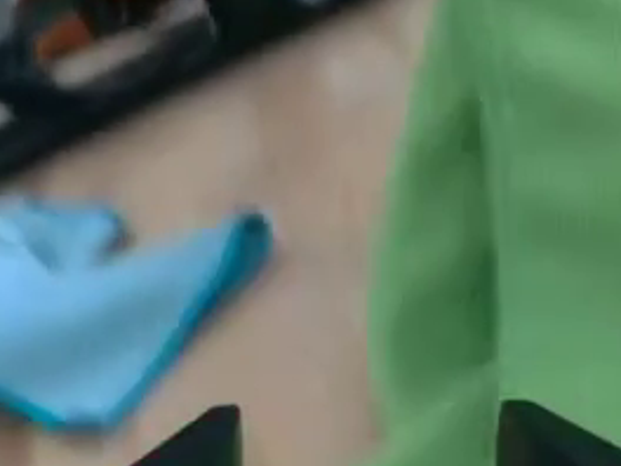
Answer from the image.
What depth would a depth sensor at the camera report for the spot at pixel (528, 107)? Report lengths in mm.
Answer:
224 millimetres
Checking: how far is the spot at pixel (132, 64) from my camera right now? Report lengths in mm.
Answer:
564 millimetres
What is the distance between the camera and the green towel seen at (572, 278)? Report lengths in mm.
Answer:
216 millimetres
In this picture, how far from the camera is the spot at pixel (17, 132)? Report lengths in mm.
Answer:
544 millimetres
What distance separates the spot at pixel (170, 158) from the camera? Report lengths in mm.
Answer:
473 millimetres
Answer this for the image: the spot at pixel (558, 111) closer to the camera than the spot at pixel (161, 358)? Answer yes or no.
Answer:
yes
How far back from the lens is the spot at pixel (306, 314)? Report lengths in mm.
Answer:
314 millimetres
